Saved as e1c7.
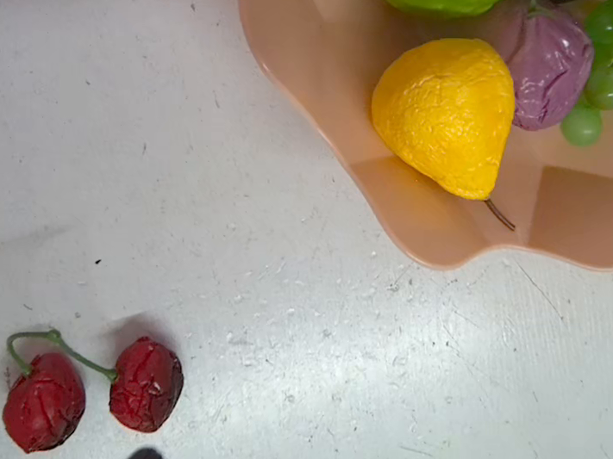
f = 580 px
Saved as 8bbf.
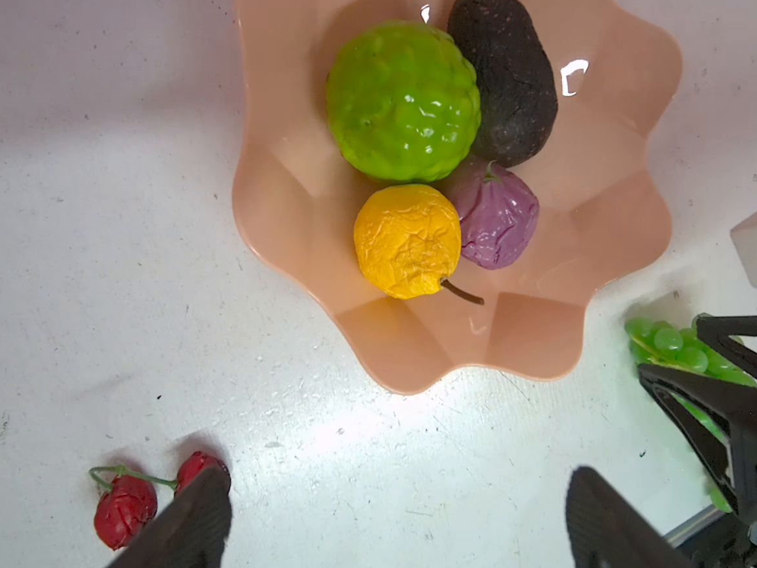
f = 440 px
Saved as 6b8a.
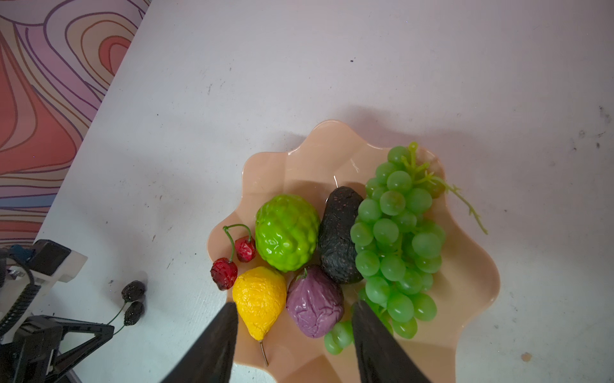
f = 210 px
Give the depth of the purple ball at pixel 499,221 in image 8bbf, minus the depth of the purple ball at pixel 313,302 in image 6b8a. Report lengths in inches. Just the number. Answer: 1.3
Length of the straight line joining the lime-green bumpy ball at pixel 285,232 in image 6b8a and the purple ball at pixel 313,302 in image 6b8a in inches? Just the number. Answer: 2.5
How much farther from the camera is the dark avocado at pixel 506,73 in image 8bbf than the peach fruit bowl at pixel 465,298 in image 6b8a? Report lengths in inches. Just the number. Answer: 2.4
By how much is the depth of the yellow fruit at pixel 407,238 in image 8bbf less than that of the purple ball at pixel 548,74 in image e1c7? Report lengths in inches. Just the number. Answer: 1.5
